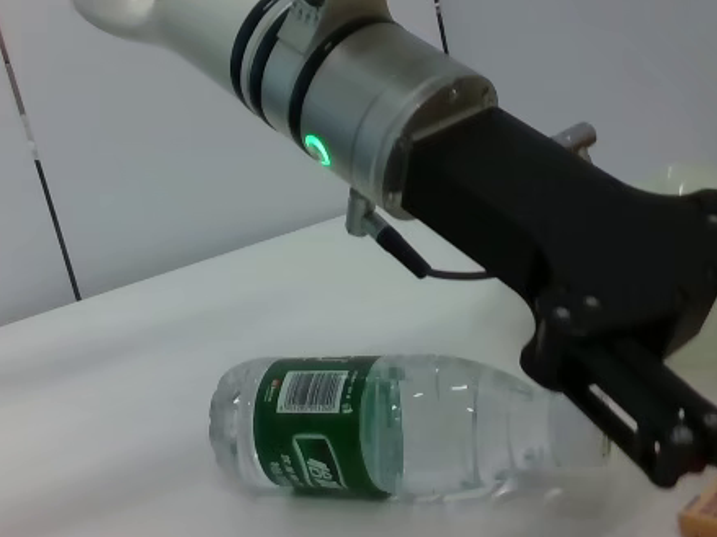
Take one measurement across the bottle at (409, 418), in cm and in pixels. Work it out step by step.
Actual size ~ 6.1 cm
Endpoints: (409, 356), (409, 498)
Apparent size = 498 - 356 = 142 px
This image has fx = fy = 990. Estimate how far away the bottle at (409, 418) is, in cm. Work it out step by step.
Distance = focal length * actual size / apparent size = 990 * 6.1 / 142 = 42.5 cm
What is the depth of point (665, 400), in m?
0.264
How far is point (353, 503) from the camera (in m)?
0.445
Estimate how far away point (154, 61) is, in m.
0.884
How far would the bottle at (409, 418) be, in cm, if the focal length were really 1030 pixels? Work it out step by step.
Distance = focal length * actual size / apparent size = 1030 * 6.1 / 142 = 44.2 cm
